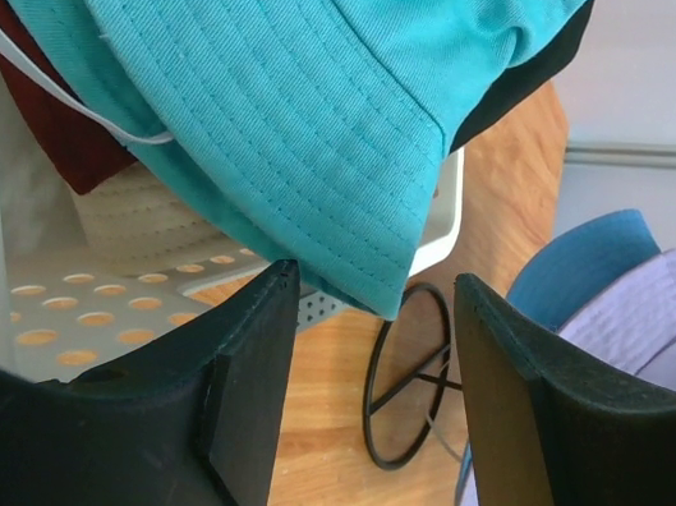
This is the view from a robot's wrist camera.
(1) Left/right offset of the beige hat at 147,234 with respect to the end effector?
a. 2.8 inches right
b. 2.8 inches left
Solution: b.
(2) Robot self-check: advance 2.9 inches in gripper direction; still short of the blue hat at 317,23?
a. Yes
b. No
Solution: b.
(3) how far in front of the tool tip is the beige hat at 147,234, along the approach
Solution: 0.8 inches
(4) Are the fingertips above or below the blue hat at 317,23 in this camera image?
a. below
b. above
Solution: a.
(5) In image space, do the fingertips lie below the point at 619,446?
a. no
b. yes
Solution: a.
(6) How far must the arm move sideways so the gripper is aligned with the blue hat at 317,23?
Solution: 0.6 inches left
